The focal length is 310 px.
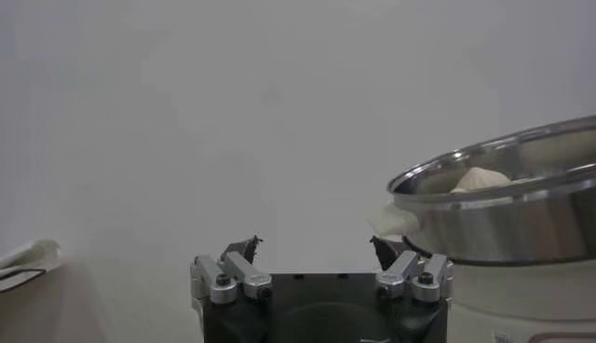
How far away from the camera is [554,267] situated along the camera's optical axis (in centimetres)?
25.7

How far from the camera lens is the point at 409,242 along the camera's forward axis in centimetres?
36.4

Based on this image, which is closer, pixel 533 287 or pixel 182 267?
pixel 533 287

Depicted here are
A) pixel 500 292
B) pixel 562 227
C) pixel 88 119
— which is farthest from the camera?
pixel 88 119

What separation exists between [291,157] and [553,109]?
1.991 ft

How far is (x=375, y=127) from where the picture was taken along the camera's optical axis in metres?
0.670

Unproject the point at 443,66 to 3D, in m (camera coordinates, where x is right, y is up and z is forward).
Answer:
(0.317, 0.233, 0.670)

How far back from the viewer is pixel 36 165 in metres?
0.620

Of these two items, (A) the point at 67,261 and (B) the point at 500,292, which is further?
(A) the point at 67,261

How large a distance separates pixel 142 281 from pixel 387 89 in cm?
67.8

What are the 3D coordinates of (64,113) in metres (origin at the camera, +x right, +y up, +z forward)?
(-0.477, 0.121, 0.616)

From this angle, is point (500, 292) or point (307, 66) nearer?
point (500, 292)

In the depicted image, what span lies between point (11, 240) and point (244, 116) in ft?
1.790

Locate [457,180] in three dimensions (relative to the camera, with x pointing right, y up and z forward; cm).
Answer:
(24.8, -1.2, 47.8)

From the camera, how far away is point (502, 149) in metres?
0.465

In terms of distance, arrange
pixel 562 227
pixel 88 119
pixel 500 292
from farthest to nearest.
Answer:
1. pixel 88 119
2. pixel 500 292
3. pixel 562 227

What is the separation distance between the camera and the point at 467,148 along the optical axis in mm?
483

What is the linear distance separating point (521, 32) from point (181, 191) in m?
0.824

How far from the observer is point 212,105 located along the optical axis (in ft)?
2.101

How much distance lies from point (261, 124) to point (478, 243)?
473 mm

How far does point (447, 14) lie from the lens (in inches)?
26.10

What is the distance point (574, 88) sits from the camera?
68.9cm

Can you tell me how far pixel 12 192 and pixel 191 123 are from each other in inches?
15.28
